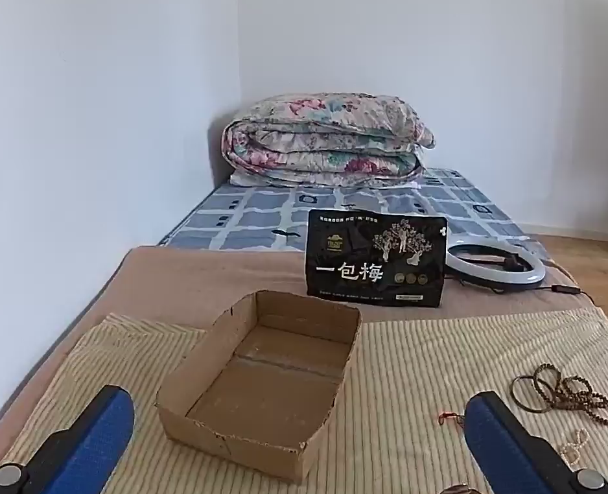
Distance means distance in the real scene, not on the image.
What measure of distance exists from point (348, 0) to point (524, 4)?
0.877 meters

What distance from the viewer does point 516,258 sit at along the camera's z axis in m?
0.793

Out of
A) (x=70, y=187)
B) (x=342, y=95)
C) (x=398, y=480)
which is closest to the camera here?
(x=398, y=480)

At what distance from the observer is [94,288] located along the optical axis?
26.82 inches

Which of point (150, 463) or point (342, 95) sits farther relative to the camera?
point (342, 95)

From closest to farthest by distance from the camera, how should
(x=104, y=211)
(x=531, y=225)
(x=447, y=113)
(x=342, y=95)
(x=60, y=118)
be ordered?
(x=60, y=118), (x=104, y=211), (x=342, y=95), (x=447, y=113), (x=531, y=225)

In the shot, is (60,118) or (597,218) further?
(597,218)

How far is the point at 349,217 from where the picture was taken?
662 mm

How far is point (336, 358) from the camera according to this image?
52.6 cm

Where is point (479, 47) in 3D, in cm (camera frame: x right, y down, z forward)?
(82.3, -95.3, 159.0)

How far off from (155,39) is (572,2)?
6.471 ft

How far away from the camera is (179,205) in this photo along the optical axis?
111.2cm

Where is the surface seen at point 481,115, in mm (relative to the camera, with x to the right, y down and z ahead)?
(848, -645, 1718)

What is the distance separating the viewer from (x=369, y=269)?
66.2cm

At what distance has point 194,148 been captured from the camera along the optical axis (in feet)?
3.970

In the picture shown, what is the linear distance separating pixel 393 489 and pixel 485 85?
184.0cm

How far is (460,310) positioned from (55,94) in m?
0.766

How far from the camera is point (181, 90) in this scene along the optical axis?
1059mm

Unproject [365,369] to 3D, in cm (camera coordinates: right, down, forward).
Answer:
(8.3, 16.2, 50.9)

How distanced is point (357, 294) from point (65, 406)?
0.486 metres

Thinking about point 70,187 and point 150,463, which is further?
point 70,187

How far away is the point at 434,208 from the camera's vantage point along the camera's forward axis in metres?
1.220

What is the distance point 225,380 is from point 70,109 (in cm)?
50.9
